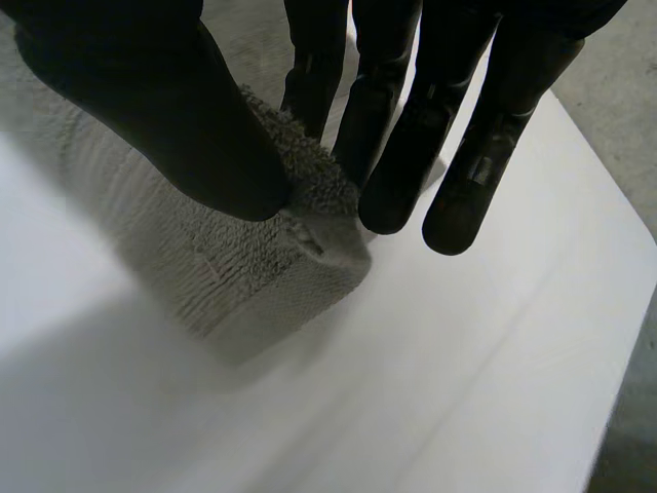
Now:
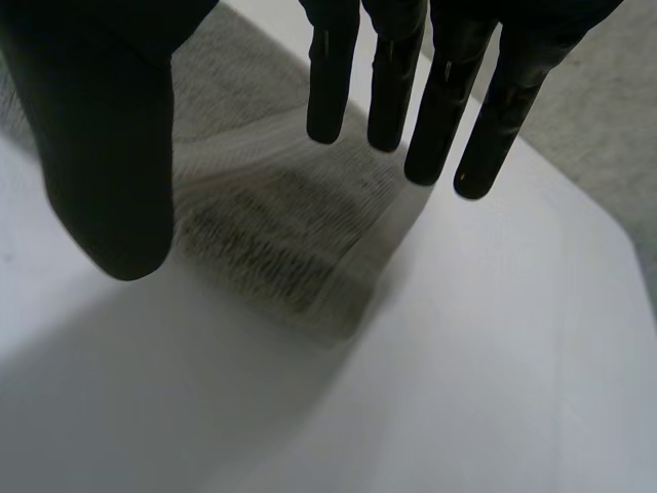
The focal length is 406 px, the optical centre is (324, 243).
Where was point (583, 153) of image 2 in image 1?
[644, 169]
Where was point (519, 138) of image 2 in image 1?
[585, 140]
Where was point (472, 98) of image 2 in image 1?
[550, 90]
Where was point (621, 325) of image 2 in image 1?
[593, 327]
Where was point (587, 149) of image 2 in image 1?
[649, 166]
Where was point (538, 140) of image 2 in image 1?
[603, 146]
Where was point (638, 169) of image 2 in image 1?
out of view
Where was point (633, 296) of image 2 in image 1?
[626, 310]
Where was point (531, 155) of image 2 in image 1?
[588, 160]
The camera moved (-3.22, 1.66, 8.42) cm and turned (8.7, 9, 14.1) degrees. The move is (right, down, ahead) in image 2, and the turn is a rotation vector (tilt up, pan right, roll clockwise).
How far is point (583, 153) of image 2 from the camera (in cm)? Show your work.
In image 1: (644, 169)
Lens distortion: small
With the camera's turn undone = (644, 169) rotated by (-8.7, -9, -14.1) degrees = (529, 176)
Shift in x = 529 - 583 = -54 px
Pixels from centre = 529 - 324 = 205 px
Depth = (focal length * move right - pixels from centre * move ahead) / shift = (406 * (-3.22) - 205 * 8.42) / (-54) = (-1307.32 - 1726.1) / (-54) = -3033.42 / (-54) = 56.2 cm
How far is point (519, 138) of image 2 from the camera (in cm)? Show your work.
In image 1: (585, 140)
Lens distortion: small
With the camera's turn undone = (585, 140) rotated by (-8.7, -9, -14.1) degrees = (475, 162)
Shift in x = 475 - 519 = -44 px
Pixels from centre = 475 - 324 = 151 px
Depth = (focal length * move right - pixels from centre * move ahead) / shift = (406 * (-3.22) - 151 * 8.42) / (-44) = (-1307.32 - 1271.42) / (-44) = -2578.74 / (-44) = 58.6 cm
